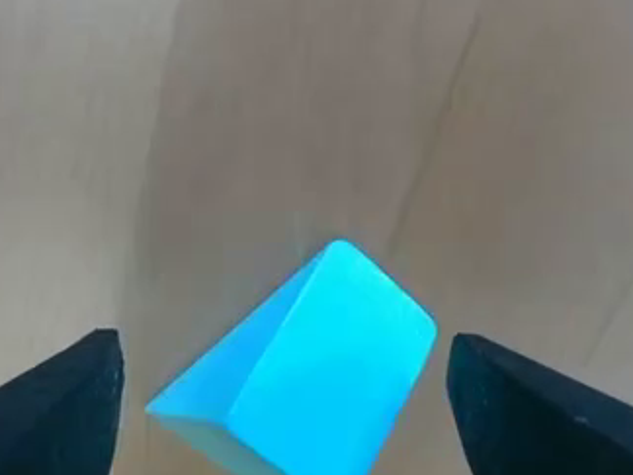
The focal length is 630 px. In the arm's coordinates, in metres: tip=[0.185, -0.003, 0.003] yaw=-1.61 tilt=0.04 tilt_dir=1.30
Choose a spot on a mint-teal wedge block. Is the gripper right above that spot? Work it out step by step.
Mint-teal wedge block: at (295, 374)
Spot straight below the gripper: (286, 368)
Gap right in the image ≈ 0.001 m
Gap up in the image ≈ 0.000 m
Image right, in the arm's axes = (cos(yaw), sin(yaw)) = (cos(-1.61), sin(-1.61)) = (-0.039, -0.999)
Image up, in the arm's axes = (-sin(yaw), cos(yaw)) = (0.999, -0.039)
Move = gap right × image right + gap up × image up = 0.001 × (-0.039, -0.999) + 0.000 × (0.999, -0.039) = (0.000, -0.001) m
New position = tip + move = (0.185, -0.003) + (0.000, -0.001) = (0.185, -0.004) m
Length of the move = √(0.000² + (-0.001)²) = 0.001 m
Lined up (within 0.02 m)? 0.001 < 0.02, so yes
